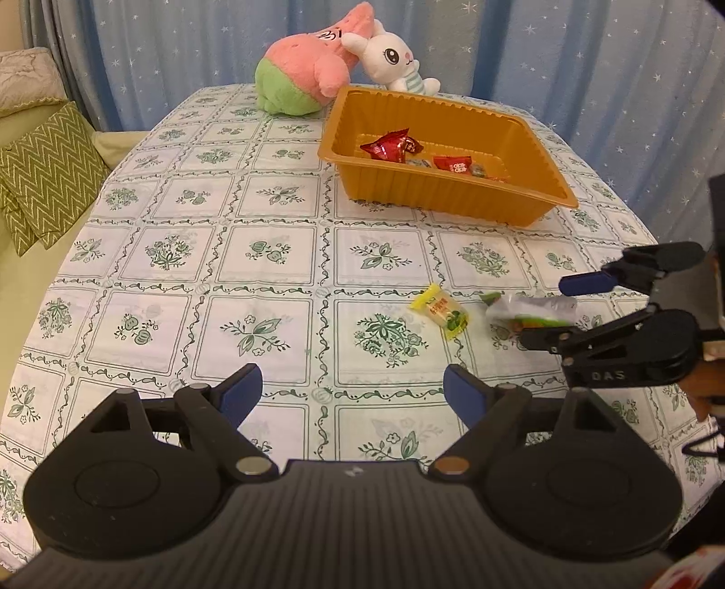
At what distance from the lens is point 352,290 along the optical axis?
271 millimetres

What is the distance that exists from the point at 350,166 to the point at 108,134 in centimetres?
108.5

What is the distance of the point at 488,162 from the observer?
1.409 feet

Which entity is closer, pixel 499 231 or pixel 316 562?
pixel 316 562

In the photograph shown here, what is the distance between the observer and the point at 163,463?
0.178 feet

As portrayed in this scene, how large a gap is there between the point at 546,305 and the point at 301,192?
26.5 cm

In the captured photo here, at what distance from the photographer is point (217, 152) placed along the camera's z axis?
0.40 metres

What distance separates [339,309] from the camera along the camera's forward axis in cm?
25.8

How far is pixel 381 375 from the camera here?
22.5 centimetres

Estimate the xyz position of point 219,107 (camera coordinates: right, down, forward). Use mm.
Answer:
(-243, -325, 516)

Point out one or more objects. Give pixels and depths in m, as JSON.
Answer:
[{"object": "white rabbit plush", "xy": [399, 59], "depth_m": 0.448}, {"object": "orange plastic tray", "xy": [530, 137], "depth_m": 0.374}, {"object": "small yellow candy", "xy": [439, 312], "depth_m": 0.249}, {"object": "table", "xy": [181, 253], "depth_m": 0.282}]

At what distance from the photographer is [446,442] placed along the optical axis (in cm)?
19.5

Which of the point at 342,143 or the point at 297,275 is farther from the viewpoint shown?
the point at 342,143

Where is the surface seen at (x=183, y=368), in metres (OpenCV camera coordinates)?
(-0.120, 0.057, 0.213)

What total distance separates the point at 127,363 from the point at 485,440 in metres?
0.24

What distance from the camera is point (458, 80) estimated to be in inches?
25.30

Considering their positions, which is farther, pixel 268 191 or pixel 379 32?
pixel 379 32

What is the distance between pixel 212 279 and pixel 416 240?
0.19m
